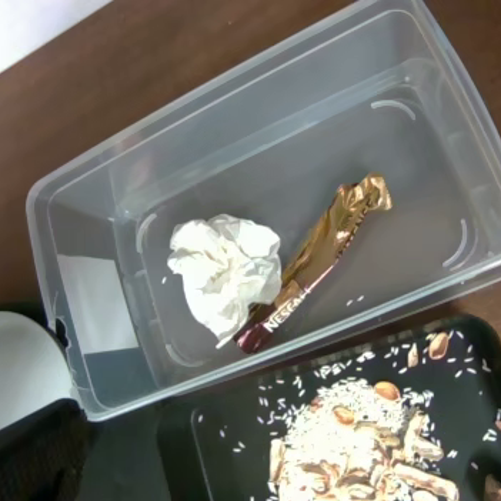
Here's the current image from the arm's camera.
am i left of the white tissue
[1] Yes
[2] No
2
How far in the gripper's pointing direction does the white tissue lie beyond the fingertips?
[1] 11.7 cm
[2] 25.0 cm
2
